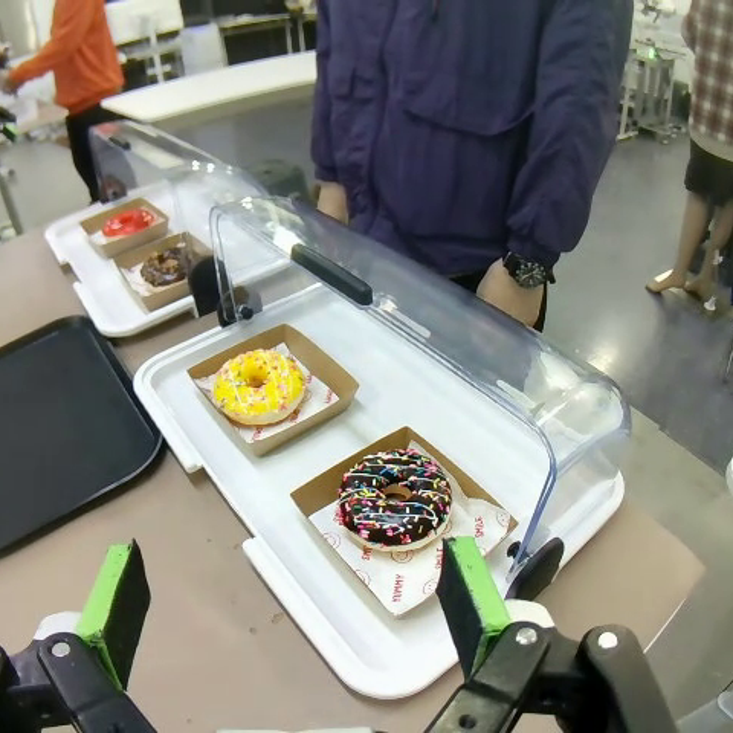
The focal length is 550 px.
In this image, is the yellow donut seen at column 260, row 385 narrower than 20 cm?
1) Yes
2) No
1)
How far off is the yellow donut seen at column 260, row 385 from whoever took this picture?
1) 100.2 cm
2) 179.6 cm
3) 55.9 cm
3)
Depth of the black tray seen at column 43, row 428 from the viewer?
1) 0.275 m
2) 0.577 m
2)
